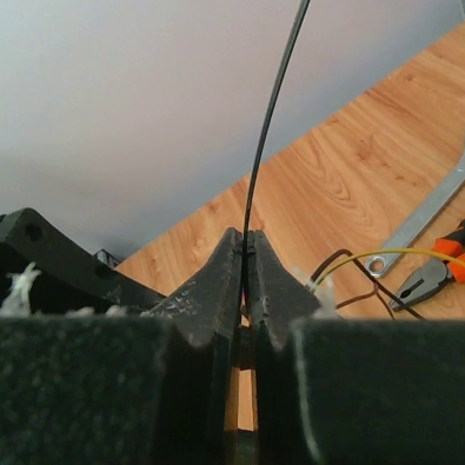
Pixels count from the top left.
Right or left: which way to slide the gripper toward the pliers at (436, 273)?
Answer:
Right.
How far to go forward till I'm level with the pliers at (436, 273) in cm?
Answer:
13.8cm.
